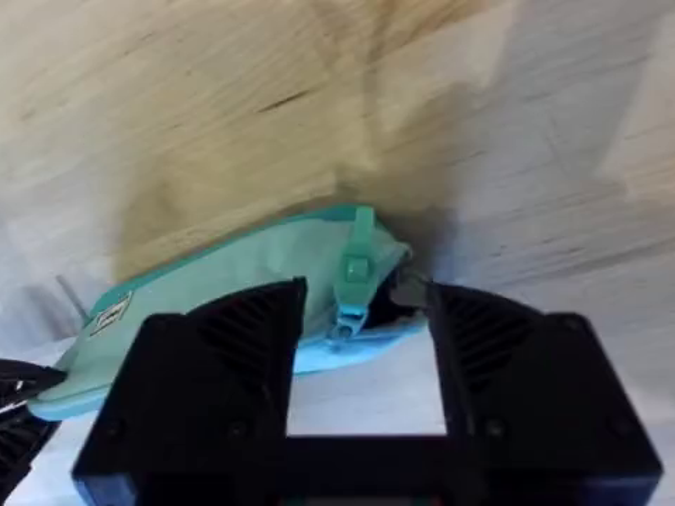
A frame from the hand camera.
distance from camera to the spot at pixel (47, 131) (centimetres): 33.0
the spot at pixel (668, 104) camera depth (centimetres): 22.0
range the spot at pixel (104, 59) to the spot at pixel (104, 176) (centimetres): 7.0
